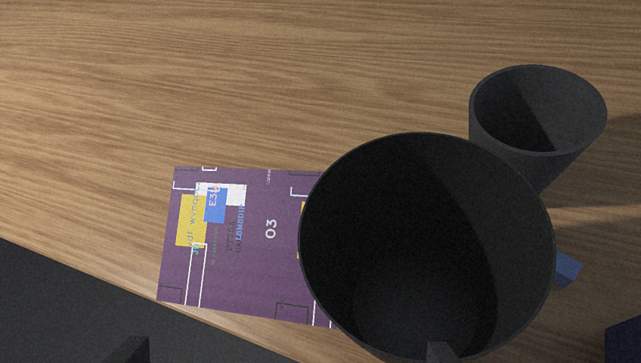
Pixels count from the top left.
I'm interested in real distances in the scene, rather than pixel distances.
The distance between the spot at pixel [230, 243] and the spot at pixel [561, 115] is 27 centimetres.
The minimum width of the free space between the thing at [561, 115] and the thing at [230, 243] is 9 centimetres.
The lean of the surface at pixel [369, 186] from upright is 2 degrees.
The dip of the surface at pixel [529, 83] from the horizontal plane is 82 degrees.
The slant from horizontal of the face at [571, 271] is 0 degrees.
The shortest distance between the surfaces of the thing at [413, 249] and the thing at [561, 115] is 4 centimetres.
